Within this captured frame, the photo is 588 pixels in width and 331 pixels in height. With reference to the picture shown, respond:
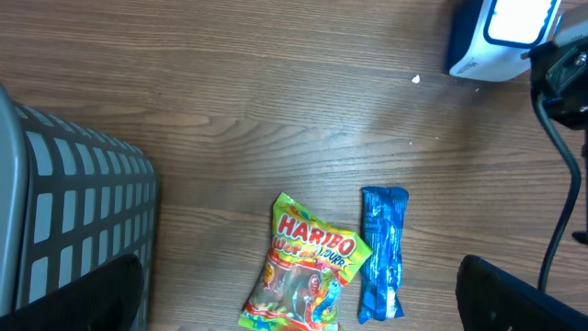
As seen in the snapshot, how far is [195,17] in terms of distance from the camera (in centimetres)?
40.3

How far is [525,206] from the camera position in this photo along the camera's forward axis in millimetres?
420

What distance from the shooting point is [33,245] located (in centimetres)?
15.6

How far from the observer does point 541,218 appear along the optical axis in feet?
1.381

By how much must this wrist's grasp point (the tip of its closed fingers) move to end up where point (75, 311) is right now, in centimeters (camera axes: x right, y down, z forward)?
(-4.9, -0.1, -2.8)

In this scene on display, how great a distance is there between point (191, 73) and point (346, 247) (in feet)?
1.013

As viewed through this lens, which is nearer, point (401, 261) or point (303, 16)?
point (401, 261)

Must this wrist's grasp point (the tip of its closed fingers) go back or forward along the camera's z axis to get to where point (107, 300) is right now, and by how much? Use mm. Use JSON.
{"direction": "back", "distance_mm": 18}

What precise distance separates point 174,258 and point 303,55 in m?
0.328

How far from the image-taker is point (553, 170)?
1.382 feet

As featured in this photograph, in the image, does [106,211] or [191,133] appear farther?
[191,133]

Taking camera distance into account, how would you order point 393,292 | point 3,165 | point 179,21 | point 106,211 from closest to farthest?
1. point 3,165
2. point 106,211
3. point 393,292
4. point 179,21

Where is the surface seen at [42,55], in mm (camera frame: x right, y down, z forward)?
(-340, -149, 396)

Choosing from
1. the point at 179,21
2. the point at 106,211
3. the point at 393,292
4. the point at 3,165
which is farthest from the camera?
the point at 179,21

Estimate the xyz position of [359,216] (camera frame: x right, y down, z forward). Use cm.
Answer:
(8.7, 6.8, 41.2)

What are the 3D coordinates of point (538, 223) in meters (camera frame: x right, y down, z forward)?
(0.346, 0.081, 0.421)

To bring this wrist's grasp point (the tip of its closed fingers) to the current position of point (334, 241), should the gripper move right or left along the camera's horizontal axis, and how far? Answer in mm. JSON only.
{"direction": "right", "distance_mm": 49}

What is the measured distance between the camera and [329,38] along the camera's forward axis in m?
0.409

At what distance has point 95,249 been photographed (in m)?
0.220

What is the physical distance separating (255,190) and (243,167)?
35 mm

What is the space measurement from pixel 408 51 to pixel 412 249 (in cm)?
27.6

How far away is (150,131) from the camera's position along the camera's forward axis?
40.1 cm

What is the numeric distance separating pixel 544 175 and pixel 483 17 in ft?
0.795

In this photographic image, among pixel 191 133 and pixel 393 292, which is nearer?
pixel 393 292

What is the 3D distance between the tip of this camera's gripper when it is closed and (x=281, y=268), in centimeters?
29.0

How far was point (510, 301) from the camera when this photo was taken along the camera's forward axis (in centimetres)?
6.8

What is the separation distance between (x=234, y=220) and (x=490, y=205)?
0.358m
